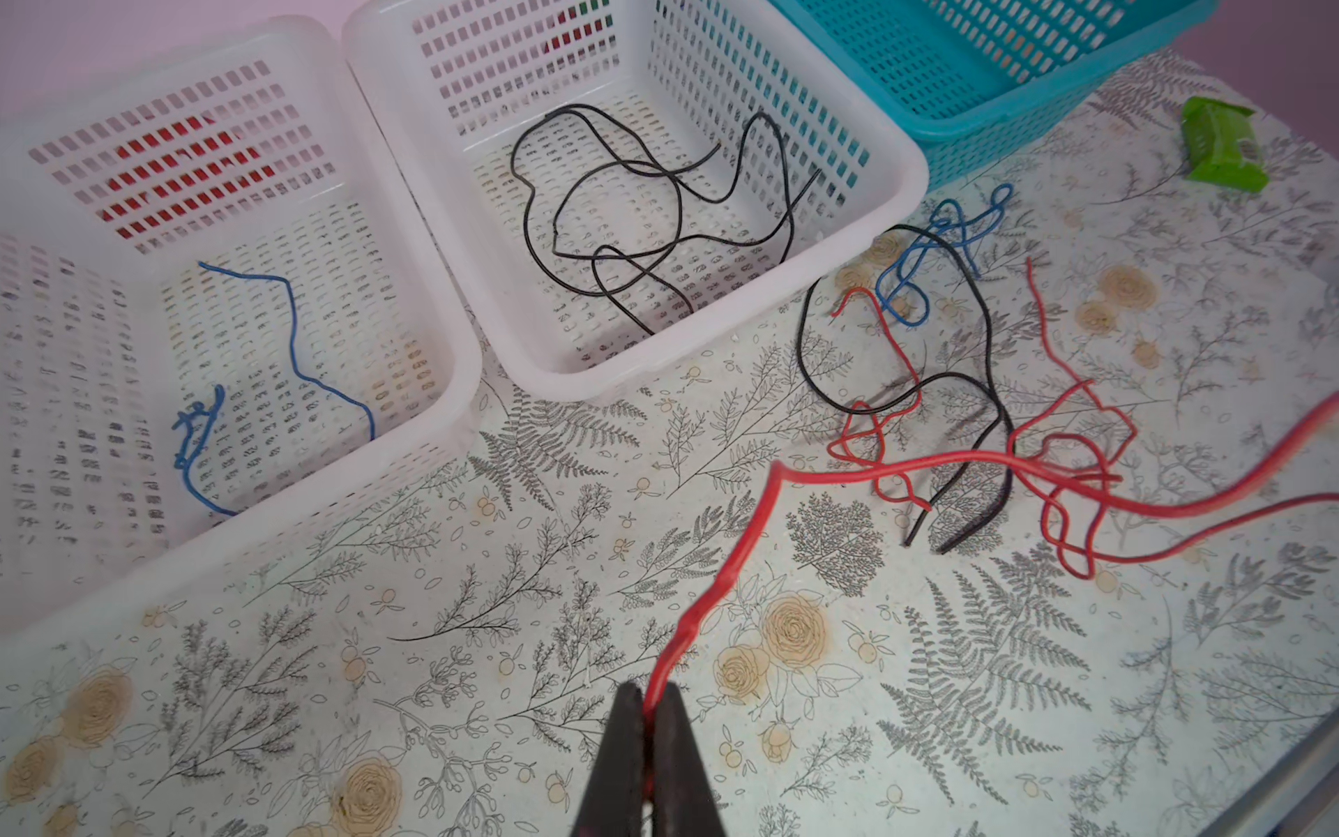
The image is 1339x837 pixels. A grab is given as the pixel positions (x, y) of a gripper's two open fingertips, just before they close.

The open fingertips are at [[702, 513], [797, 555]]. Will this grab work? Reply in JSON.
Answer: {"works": true}

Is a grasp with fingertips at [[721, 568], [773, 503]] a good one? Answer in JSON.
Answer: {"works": false, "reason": "too_narrow"}

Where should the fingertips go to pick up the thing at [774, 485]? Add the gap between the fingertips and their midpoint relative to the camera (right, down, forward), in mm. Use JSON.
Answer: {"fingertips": [[711, 536], [764, 575]], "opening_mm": 30, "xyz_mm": [41, 55, 228]}

